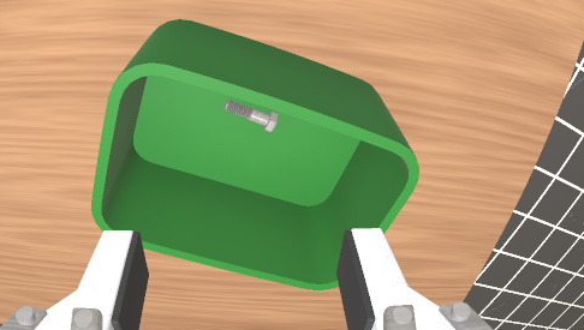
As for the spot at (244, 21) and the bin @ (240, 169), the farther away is the bin @ (240, 169).
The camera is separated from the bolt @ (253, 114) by 21 cm.
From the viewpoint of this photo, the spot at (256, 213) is 23 cm away.
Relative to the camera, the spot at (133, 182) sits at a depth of 20 cm.
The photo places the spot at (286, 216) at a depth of 24 cm.
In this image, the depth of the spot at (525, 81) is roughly 22 cm.
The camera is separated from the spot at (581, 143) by 24 cm.
